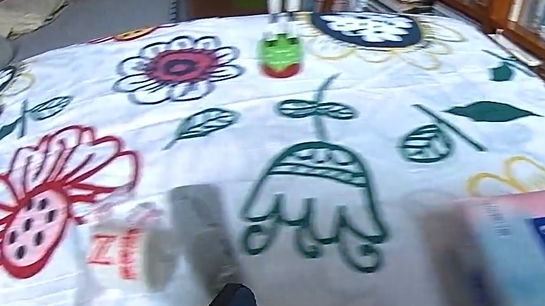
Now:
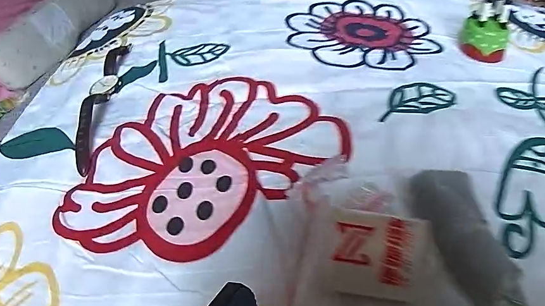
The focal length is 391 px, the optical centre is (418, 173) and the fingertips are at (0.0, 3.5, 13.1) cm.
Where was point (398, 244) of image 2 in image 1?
[130, 248]
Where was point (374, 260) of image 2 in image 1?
[114, 261]
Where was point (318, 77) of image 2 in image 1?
[130, 117]
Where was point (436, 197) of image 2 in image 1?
[178, 208]
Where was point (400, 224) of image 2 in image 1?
[133, 232]
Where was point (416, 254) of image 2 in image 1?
[142, 254]
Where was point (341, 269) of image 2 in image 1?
[98, 269]
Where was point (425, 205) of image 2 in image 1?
[176, 216]
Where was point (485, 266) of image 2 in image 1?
[204, 263]
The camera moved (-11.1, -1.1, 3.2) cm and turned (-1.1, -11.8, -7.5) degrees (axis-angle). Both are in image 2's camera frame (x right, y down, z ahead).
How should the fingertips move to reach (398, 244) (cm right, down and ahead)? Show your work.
Same point in image 1: (130, 248)
Lens distortion: too large to triangulate
Depth ≈ 15.8 cm
Right of the camera = (x − centre x) × depth ÷ focal length = (398 − 418) × 15.8 ÷ 391 = -0.8 cm
Down from the camera = (y − centre y) × depth ÷ focal length = (244 − 173) × 15.8 ÷ 391 = 2.9 cm
Offset = (right, down, depth) − fingertips = (-0.8, 2.9, 15.8) − (0.0, 3.5, 13.1) = (-0.8, -0.6, 2.7) cm
Between the fingers? no
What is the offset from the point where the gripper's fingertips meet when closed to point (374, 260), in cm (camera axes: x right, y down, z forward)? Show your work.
Same point in image 1: (114, 261)
Lens distortion: too large to triangulate
Depth ≈ 15.4 cm
Right of the camera = (x − centre x) × depth ÷ focal length = (374 − 418) × 15.4 ÷ 391 = -1.7 cm
Down from the camera = (y − centre y) × depth ÷ focal length = (260 − 173) × 15.4 ÷ 391 = 3.4 cm
Offset = (right, down, depth) − fingertips = (-1.7, 3.4, 15.4) − (0.0, 3.5, 13.1) = (-1.7, -0.1, 2.3) cm
Between the fingers? no
